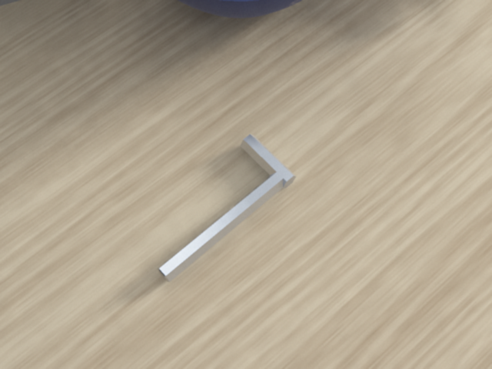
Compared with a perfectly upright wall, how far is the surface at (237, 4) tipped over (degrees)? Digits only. 25
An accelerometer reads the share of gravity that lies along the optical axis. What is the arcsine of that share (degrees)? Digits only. 65
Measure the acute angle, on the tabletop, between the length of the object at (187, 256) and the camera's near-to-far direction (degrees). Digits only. 47
